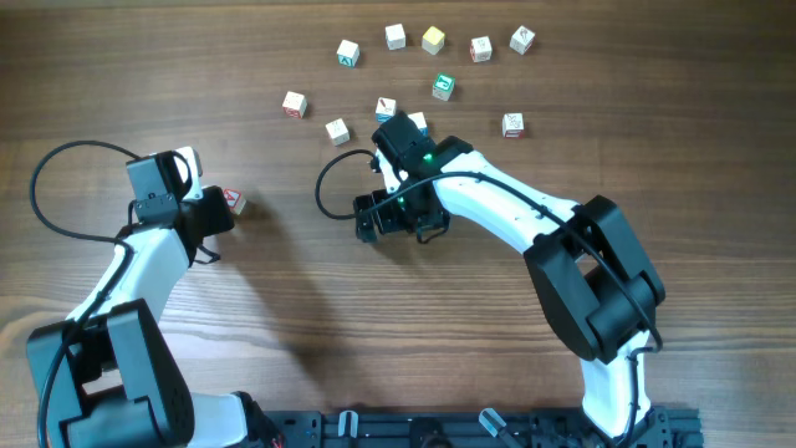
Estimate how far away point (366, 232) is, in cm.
81.9
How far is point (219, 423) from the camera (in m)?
0.618
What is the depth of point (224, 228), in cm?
82.3
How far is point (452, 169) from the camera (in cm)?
62.9
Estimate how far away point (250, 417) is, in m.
0.701
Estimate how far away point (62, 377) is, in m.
0.435
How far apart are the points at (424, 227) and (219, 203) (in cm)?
29.8
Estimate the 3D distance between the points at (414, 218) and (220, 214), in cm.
28.0
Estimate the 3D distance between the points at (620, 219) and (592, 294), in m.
0.069
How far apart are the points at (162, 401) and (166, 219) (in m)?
0.261
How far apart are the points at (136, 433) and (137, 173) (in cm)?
34.5
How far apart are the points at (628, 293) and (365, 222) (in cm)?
40.6
